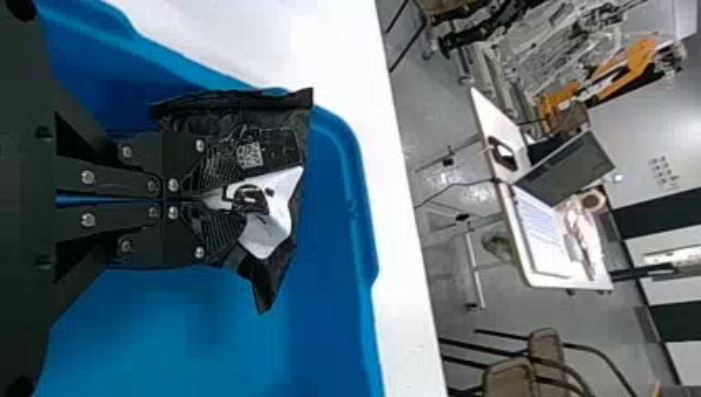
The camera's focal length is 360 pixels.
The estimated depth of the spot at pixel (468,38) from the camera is 307.8 centimeters.
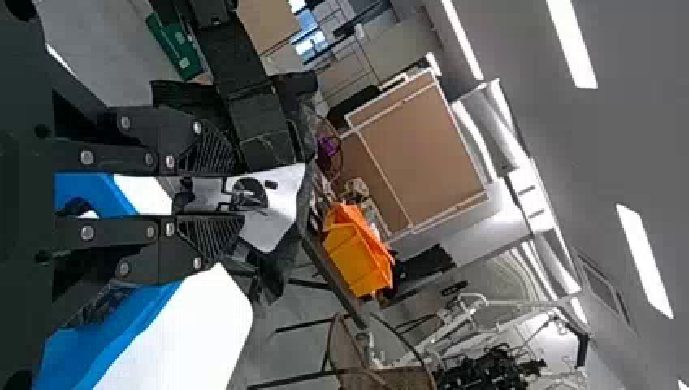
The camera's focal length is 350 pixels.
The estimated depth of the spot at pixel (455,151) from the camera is 362.8 centimeters.
